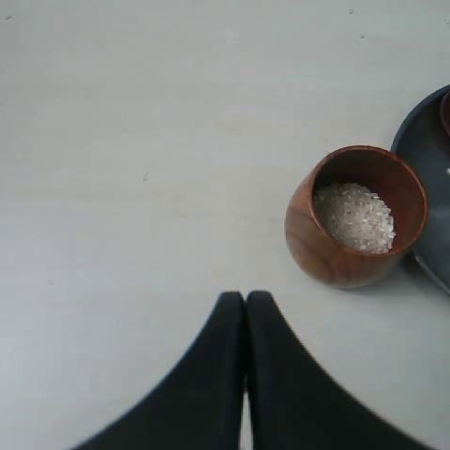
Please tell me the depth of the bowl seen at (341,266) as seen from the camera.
253 mm

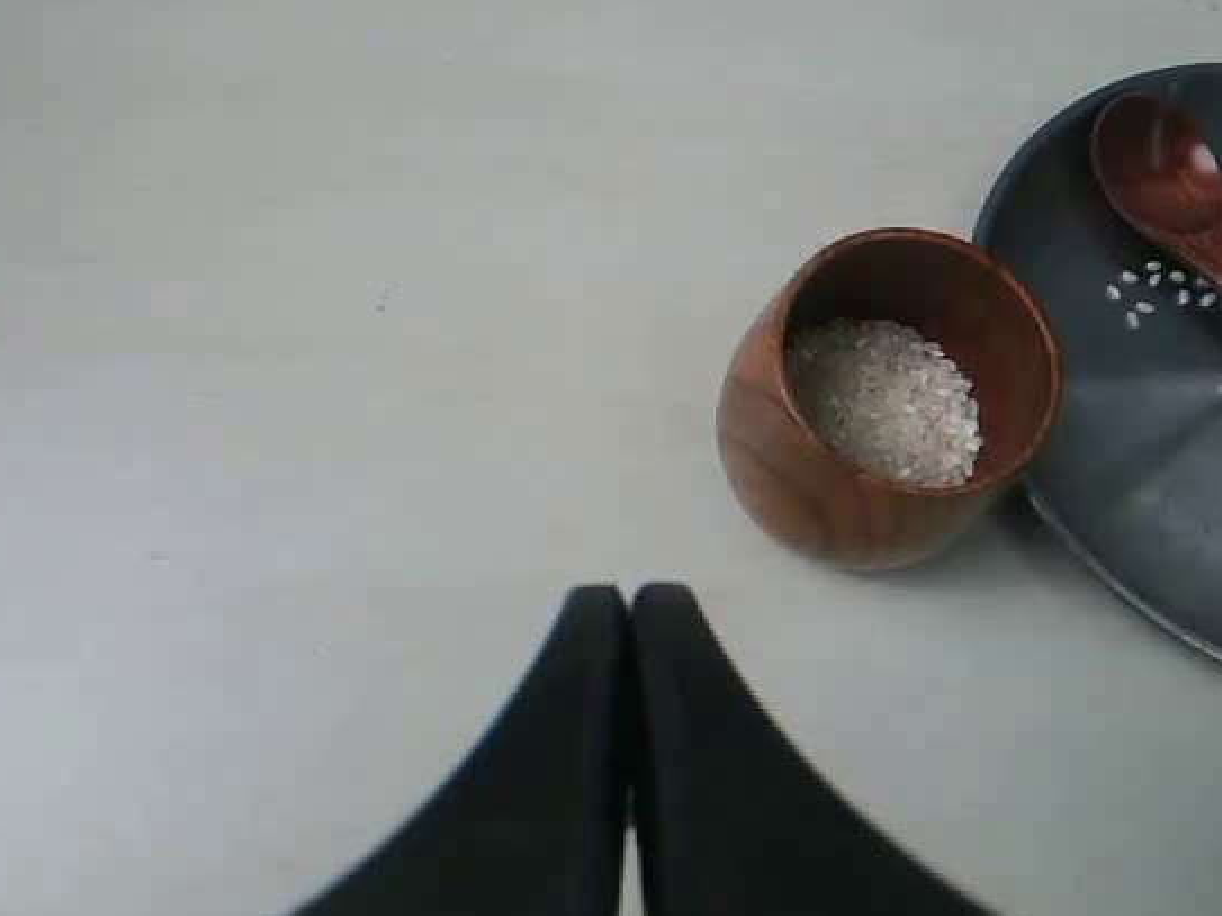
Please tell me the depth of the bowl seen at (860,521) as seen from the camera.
253 mm

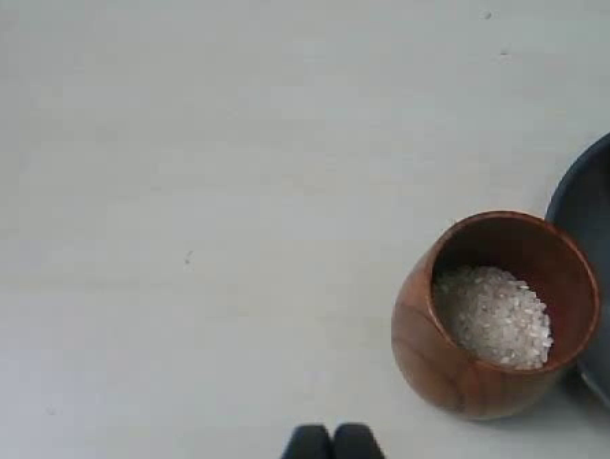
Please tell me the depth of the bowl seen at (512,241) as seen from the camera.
279 mm

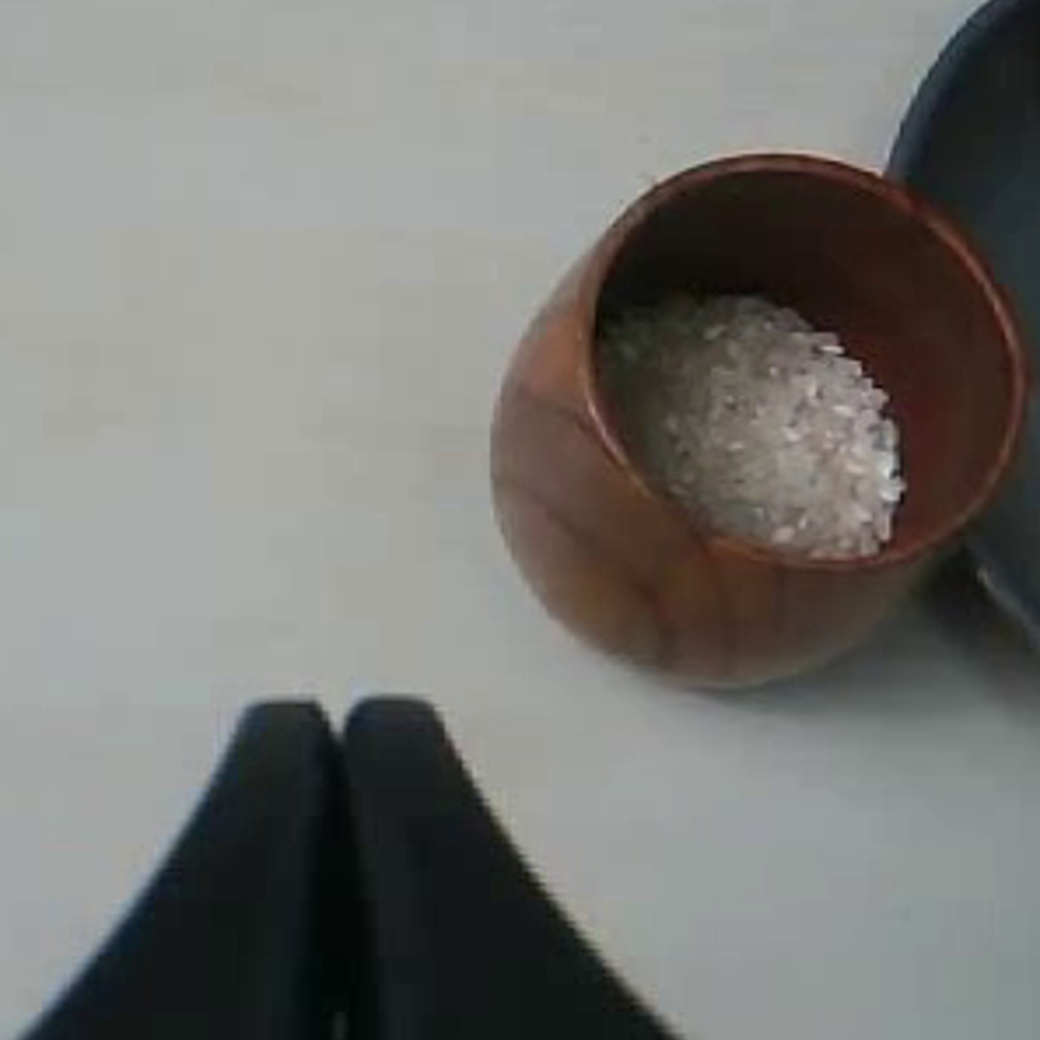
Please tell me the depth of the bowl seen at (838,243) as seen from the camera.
278 mm

